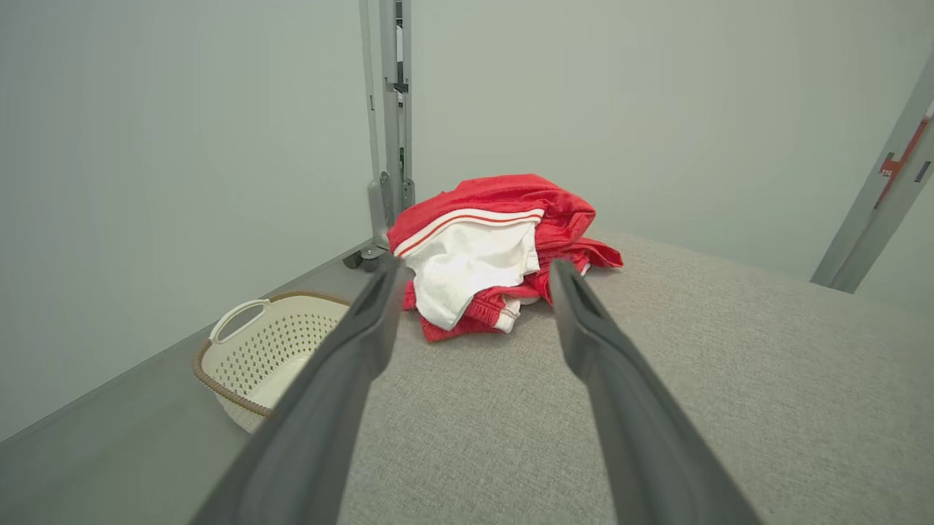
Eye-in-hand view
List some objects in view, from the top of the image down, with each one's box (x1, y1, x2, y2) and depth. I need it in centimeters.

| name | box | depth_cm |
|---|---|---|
| red and white jacket | [387, 174, 622, 341] | 31.6 |
| beige plastic laundry basket | [193, 292, 350, 432] | 65.7 |

